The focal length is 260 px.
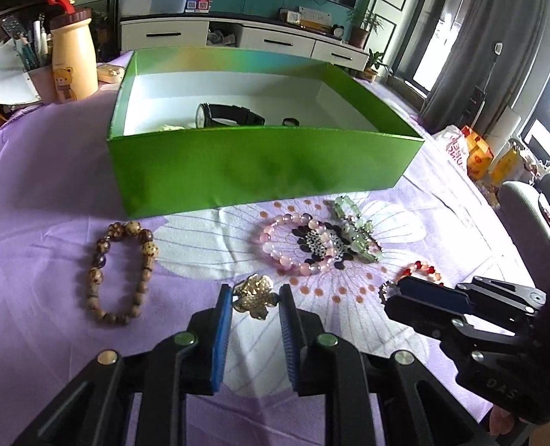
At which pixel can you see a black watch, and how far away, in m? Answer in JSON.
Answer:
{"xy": [229, 115], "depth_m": 0.268}

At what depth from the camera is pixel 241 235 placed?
185 millimetres

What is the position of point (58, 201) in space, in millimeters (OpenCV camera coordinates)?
(-179, -19, 155)

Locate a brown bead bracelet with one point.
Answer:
(122,271)

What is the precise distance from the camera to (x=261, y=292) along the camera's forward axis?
119 mm

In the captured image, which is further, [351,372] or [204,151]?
[204,151]

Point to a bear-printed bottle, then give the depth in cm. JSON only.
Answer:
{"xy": [72, 63], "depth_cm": 20.9}

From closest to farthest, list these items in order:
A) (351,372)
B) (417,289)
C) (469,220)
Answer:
(351,372), (417,289), (469,220)

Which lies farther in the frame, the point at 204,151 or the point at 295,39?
the point at 295,39

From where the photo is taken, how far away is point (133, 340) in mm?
118

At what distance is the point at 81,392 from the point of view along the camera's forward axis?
4.4 cm

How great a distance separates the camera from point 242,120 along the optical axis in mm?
270

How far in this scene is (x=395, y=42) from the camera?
6.635 ft

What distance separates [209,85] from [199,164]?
0.207 meters

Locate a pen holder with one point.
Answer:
(32, 59)

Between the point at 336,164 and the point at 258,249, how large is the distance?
0.311ft

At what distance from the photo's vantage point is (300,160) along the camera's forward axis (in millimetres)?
184

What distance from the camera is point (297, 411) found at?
11.7cm

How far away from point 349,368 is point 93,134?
299 mm

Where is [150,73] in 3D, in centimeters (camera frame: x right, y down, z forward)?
(-14.8, -18.5, 24.6)

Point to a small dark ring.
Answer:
(290, 121)

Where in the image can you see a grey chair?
(524, 213)

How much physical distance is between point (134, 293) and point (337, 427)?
137 millimetres
